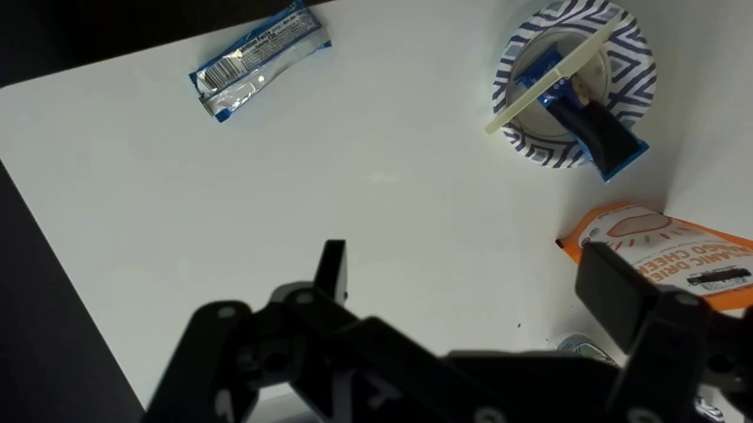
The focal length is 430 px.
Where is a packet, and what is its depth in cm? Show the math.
Pixel: (291, 34)
Edges: (243, 37), (272, 79)
Size in pixels = sqrt((272 - 243)**2 + (79 - 37)**2) = 51 px
True size ~ 4.5 cm
Depth = focal length * true size / size in pixels = 430 * 4.5 / 51 = 37.9 cm
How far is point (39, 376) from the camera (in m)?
0.784
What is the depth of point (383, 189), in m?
0.466
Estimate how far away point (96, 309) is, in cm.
49.8
